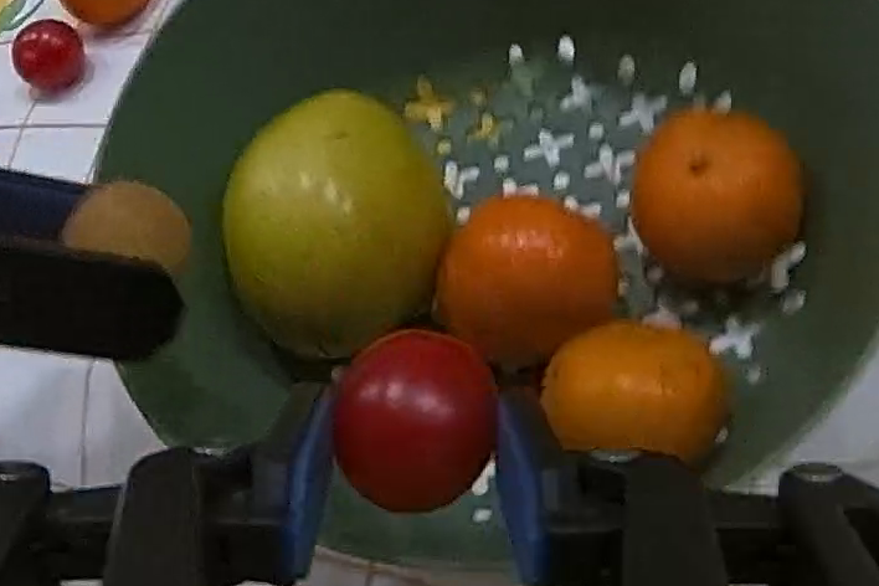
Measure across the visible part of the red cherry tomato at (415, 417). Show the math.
Real size ≈ 3.0 cm
Edge pixels: (415, 329), (415, 513)
Apparent size = 513 − 329 = 184 px
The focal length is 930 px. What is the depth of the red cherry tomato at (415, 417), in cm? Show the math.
Distance = focal length × real size / apparent size = 930 × 3.0 / 184 = 15.2 cm
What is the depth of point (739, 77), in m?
0.26
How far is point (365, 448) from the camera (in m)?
0.14
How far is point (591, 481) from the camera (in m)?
0.11
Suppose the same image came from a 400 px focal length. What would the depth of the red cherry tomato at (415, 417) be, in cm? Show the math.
Distance = focal length × real size / apparent size = 400 × 3.0 / 184 = 6.5 cm
